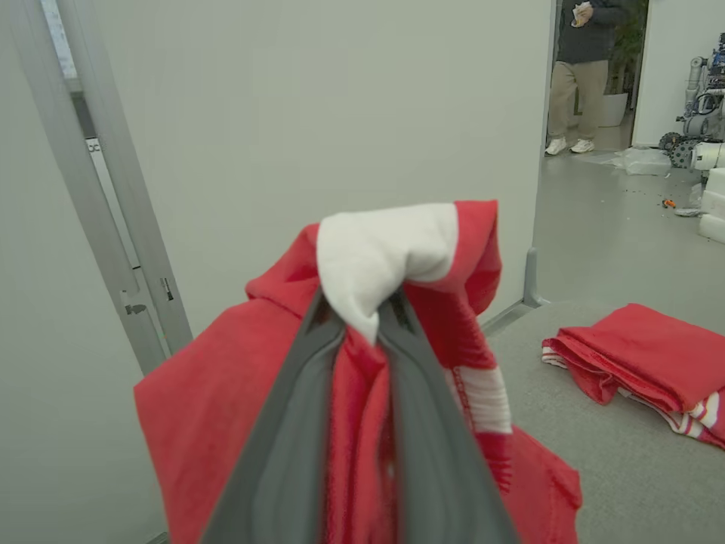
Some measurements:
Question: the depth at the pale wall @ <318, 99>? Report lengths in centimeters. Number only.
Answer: 56.1

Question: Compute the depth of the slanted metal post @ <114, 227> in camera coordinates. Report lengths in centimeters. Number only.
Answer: 44.2

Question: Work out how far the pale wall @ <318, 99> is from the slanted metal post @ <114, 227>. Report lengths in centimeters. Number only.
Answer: 34.4

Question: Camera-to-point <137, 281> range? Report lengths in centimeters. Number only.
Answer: 47.6

